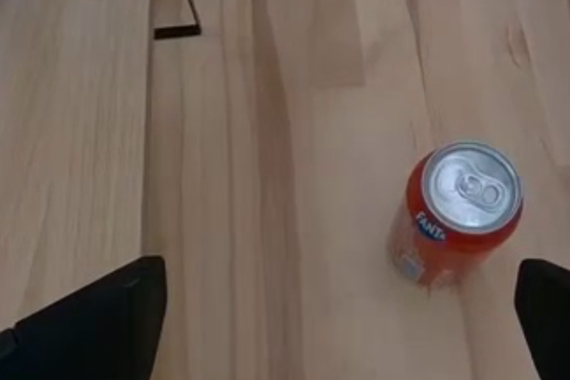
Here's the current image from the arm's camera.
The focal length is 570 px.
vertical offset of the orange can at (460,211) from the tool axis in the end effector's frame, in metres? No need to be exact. It's 0.06 m down.
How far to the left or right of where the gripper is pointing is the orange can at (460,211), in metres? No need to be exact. Estimate: 0.08 m right.
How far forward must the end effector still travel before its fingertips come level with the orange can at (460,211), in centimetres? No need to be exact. 19 cm or so.
